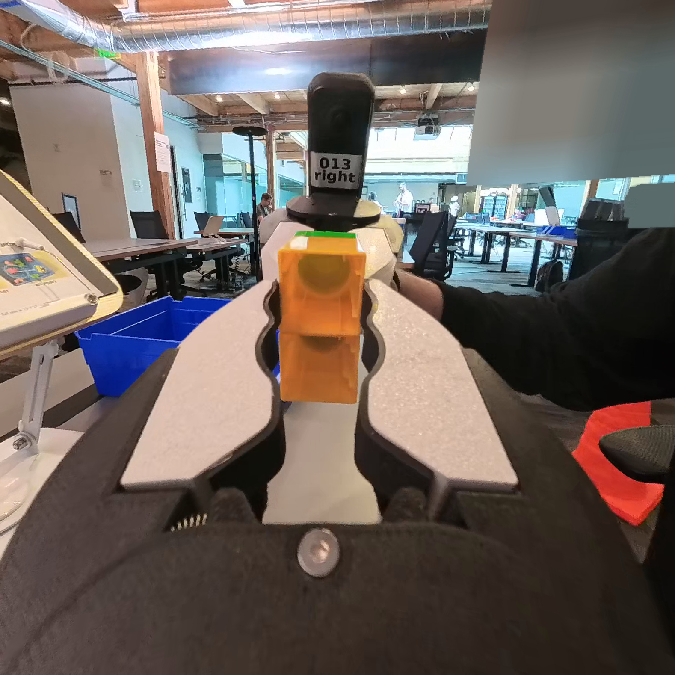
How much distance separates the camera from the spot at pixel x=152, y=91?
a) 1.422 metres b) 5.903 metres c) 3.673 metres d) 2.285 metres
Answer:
c
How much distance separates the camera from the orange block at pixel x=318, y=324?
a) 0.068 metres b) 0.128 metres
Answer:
b
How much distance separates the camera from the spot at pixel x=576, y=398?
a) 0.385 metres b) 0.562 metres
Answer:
a
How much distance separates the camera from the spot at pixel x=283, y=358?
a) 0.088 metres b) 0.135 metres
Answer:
b
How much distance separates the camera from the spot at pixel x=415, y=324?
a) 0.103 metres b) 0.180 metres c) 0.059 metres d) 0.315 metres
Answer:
a
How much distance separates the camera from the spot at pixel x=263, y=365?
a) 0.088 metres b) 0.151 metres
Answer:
a
